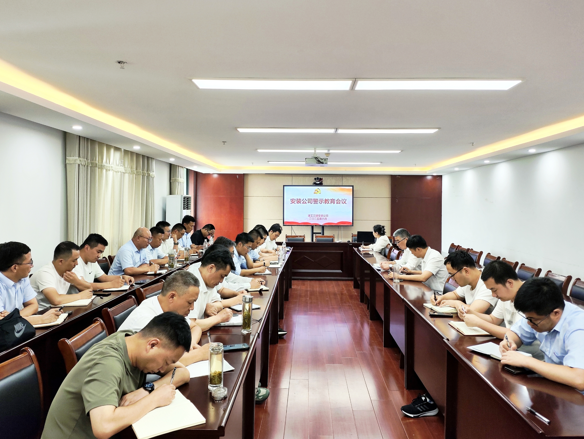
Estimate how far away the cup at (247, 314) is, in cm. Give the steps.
Opposite edges: (247, 294), (246, 334)
Physical size ~ 25.2 cm
Size in the image = sqrt((247 - 246)**2 + (334 - 294)**2) = 40 px
Focal length ~ 420 px
Depth = focal length * physical size / size in the image = 420 * 25.2 / 40 = 264.6 cm
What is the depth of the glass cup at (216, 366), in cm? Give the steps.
Opposite edges: (213, 342), (213, 390)
Physical size ~ 20.5 cm
Size in the image = 390 - 342 = 48 px
Depth = focal length * physical size / size in the image = 420 * 20.5 / 48 = 179.4 cm
